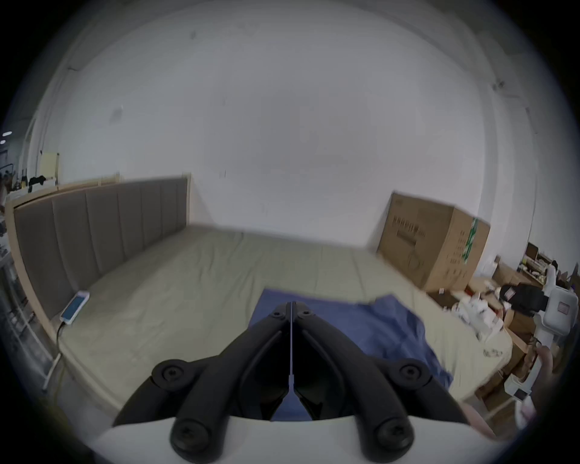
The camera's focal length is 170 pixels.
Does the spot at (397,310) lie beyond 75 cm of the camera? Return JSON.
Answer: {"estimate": false}
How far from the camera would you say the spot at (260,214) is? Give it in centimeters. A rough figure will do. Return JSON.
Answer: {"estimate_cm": 120}
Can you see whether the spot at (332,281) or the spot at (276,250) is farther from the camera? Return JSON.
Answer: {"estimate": "spot at (276,250)"}
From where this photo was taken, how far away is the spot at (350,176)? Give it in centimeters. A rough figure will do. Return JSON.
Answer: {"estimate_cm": 113}
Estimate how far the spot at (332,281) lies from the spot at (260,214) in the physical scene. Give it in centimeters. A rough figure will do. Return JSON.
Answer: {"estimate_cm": 70}
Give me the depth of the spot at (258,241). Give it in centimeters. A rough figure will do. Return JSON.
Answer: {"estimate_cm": 108}
